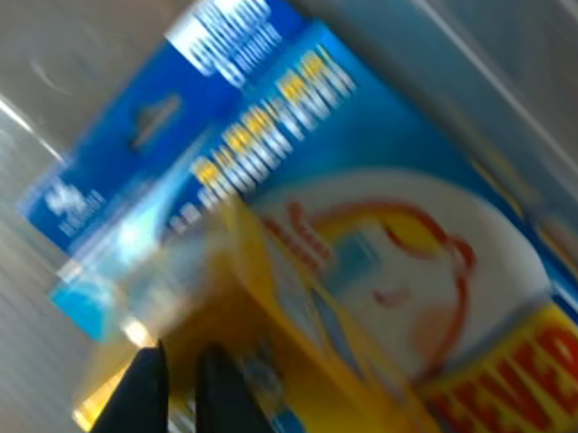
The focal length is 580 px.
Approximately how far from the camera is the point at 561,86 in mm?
187

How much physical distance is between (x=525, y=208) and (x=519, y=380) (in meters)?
0.053

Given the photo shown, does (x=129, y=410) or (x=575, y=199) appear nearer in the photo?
(x=129, y=410)

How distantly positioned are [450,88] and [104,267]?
113 mm

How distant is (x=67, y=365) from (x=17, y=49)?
0.104 meters

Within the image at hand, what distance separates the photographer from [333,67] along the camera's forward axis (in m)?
0.141

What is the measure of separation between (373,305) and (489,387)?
0.134ft

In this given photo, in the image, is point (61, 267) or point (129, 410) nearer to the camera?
point (129, 410)

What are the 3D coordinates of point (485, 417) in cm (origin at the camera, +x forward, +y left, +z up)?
(17.6, -5.3, -5.5)

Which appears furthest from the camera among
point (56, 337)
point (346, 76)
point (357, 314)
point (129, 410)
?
point (56, 337)

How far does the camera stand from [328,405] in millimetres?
102

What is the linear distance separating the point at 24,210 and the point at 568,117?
16.7 cm

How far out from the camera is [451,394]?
0.568ft

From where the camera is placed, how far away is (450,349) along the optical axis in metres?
0.170

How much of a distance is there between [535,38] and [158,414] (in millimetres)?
160

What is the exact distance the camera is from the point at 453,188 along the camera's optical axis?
6.14 inches

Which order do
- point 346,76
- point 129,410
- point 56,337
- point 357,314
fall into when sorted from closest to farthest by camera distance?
point 129,410 → point 346,76 → point 357,314 → point 56,337

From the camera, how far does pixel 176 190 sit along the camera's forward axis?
145 mm

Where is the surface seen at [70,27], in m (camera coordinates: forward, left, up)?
(0.158, 0.063, 0.055)

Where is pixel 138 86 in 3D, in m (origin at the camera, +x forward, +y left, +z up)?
(0.159, 0.043, 0.037)

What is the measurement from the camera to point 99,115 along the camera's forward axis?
16.6cm

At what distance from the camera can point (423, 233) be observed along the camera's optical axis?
0.520 feet

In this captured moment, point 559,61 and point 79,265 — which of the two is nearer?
point 79,265
